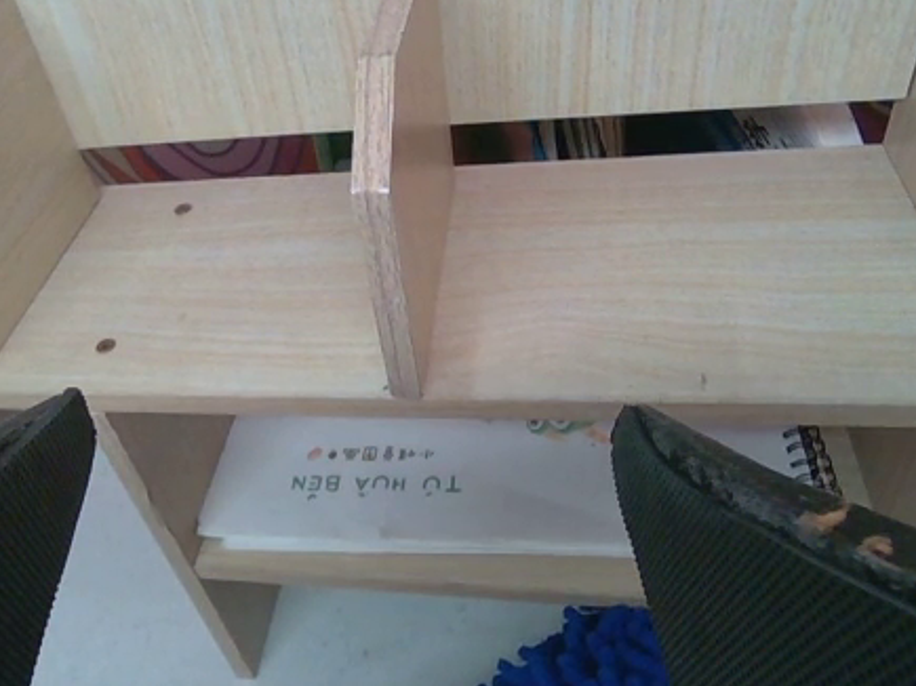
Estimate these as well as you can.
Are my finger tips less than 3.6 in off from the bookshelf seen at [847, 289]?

no

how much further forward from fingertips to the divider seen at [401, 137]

12.1 cm forward.

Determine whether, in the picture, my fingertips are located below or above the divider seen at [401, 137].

Below.

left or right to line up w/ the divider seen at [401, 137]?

Right!

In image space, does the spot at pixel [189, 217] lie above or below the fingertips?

Above.

